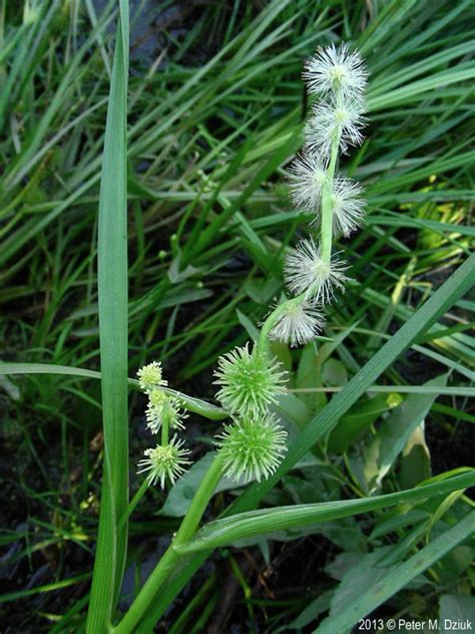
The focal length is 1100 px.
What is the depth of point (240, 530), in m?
0.331
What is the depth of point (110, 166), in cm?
36.3
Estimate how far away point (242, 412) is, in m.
0.322
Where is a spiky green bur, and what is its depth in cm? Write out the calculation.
Position in the image: (249, 381)
Opposite edges: (217, 362), (276, 398)
Size in the image = √((276 - 217)² + (398 - 362)²) = 69 px
Real size ≈ 2.0 cm
Depth = focal length × real size / size in the image = 1100 × 2.0 / 69 = 31.9 cm
